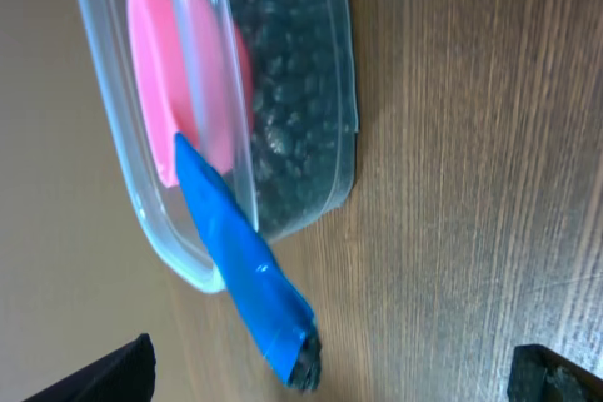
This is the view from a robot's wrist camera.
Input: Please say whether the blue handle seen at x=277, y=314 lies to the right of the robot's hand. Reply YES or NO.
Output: NO.
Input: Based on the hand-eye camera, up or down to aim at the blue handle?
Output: I'd say up.
